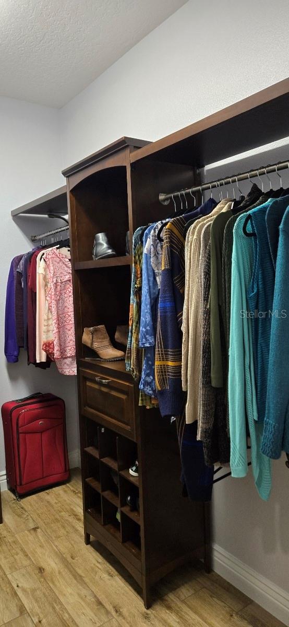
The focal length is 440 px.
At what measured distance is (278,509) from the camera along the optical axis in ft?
5.67

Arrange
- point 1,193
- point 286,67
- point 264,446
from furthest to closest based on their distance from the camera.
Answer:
point 1,193
point 286,67
point 264,446

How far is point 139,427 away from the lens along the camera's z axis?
179cm

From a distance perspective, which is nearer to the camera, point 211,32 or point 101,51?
point 211,32

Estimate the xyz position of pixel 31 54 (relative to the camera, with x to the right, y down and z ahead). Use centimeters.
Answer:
(-62, -143, 242)

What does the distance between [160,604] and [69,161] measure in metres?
2.72

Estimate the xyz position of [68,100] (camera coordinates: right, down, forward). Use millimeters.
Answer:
(-533, -1482, 3062)

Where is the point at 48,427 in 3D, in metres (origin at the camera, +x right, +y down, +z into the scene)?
(-0.65, 0.77, 2.96)

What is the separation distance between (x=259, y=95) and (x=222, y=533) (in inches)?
71.6

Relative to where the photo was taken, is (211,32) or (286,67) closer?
(286,67)

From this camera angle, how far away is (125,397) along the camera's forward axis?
73.4 inches

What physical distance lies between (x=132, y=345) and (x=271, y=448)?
73 centimetres

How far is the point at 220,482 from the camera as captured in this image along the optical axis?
2.01 metres

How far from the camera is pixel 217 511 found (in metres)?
2.05

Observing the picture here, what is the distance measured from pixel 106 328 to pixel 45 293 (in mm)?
556

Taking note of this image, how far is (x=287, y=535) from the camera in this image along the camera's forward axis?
1701 millimetres

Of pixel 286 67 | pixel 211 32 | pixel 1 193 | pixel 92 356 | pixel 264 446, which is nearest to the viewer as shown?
pixel 264 446

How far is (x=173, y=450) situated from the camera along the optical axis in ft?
6.34

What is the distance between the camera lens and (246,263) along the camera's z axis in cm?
124

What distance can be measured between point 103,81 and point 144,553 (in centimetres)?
256

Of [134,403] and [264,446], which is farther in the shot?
[134,403]

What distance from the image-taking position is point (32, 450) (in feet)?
9.50

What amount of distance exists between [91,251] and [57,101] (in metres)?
1.49
